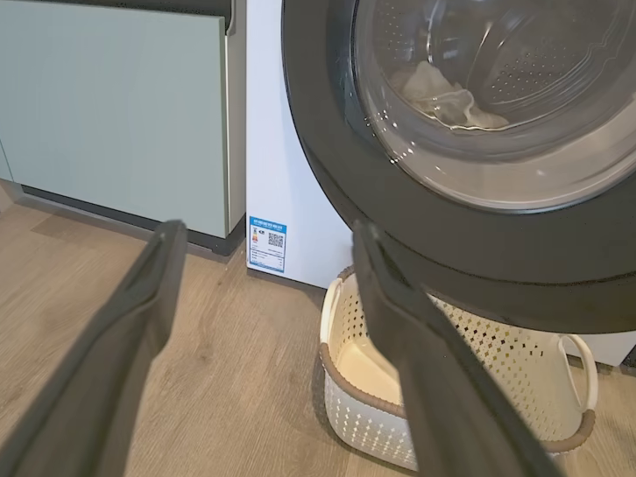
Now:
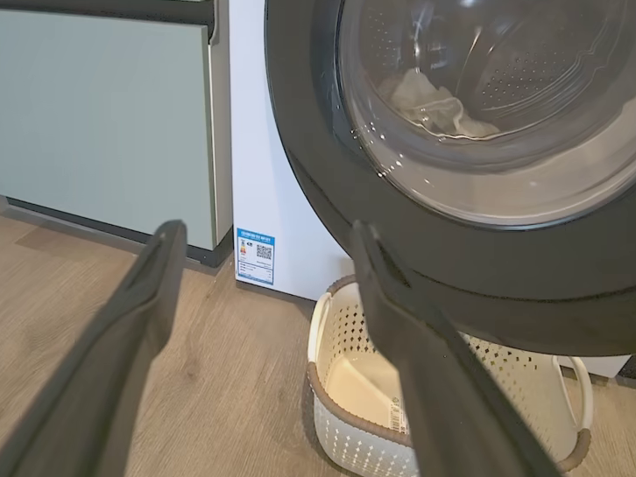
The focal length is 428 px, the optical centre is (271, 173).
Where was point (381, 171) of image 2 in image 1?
[393, 157]
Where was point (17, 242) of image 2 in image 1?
[33, 230]
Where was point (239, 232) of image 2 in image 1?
[252, 220]
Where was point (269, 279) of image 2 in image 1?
[280, 267]
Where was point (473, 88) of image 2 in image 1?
[483, 82]
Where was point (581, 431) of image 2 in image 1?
[585, 412]
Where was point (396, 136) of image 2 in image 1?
[408, 126]
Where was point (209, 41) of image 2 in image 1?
[226, 32]
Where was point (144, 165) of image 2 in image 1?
[159, 154]
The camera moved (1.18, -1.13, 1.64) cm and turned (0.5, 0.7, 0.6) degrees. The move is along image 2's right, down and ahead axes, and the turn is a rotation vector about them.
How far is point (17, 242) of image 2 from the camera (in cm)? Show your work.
In image 1: (33, 230)
Lens distortion: small
With the camera's turn undone = (33, 230) rotated by (-0.5, -0.7, -0.6) degrees = (26, 237)
Disparity in x = 26 − 17 = 9 px, too small to triangulate
Depth by eye ≈ 96.4 cm
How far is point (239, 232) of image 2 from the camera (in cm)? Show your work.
In image 1: (252, 220)
Lens distortion: small
With the camera's turn undone = (252, 220) rotated by (-0.5, -0.7, -0.6) degrees = (247, 224)
Disparity in x = 247 − 239 = 8 px, too small to triangulate
Depth by eye ≈ 71.7 cm
